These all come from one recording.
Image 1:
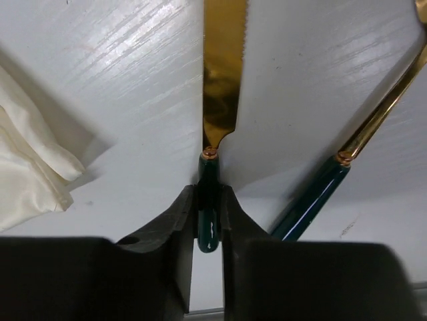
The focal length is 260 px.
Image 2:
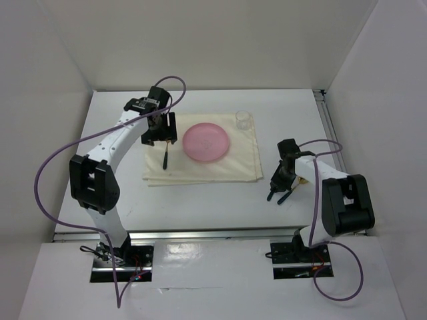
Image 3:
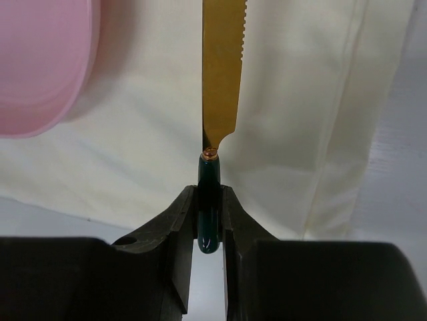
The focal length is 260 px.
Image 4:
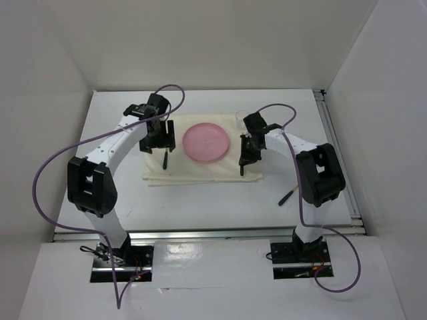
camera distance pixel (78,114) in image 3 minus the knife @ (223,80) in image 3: 70mm.
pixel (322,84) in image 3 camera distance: 128mm.
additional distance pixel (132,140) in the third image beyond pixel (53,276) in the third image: 145mm.
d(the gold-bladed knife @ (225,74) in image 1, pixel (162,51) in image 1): 27mm.
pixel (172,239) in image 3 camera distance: 76mm.
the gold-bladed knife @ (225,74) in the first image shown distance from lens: 107mm.
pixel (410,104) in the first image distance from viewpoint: 106mm.
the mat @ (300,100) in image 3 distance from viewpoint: 135mm.
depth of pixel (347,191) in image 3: 158mm.
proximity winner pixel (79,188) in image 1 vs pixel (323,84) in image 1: Pixel (323,84) in image 1.
